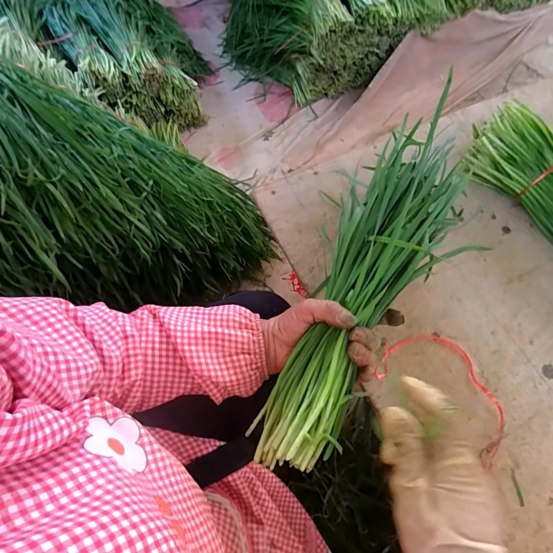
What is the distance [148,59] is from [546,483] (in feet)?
3.91

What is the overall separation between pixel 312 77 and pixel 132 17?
1.832ft

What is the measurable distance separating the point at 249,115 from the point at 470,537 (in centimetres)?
117.2

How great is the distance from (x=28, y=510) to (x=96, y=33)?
1.10 meters

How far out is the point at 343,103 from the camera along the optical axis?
1097mm

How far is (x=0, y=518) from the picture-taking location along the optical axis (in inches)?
5.60

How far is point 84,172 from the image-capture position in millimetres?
528

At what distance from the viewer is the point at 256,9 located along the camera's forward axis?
41.35 inches

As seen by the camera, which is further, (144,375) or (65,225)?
(65,225)

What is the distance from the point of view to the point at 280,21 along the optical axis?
1017mm

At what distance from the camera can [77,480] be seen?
0.574 ft

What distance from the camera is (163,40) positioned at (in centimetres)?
98.8

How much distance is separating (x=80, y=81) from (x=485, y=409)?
3.474ft

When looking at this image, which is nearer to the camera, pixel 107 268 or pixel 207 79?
pixel 107 268

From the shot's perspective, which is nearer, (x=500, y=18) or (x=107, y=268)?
(x=107, y=268)

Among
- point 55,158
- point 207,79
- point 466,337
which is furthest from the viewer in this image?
point 207,79

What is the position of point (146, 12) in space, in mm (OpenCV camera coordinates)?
(-410, -833, 1009)

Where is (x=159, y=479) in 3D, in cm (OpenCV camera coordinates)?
(-8.4, 14.6, 23.1)

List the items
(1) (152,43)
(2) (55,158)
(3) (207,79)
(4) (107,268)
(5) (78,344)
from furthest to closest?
(3) (207,79), (1) (152,43), (4) (107,268), (2) (55,158), (5) (78,344)

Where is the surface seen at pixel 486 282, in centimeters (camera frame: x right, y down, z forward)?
(29.6, 0.9, 45.0)

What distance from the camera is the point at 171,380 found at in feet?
1.04

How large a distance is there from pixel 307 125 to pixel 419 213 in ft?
2.81

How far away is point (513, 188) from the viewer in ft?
1.55
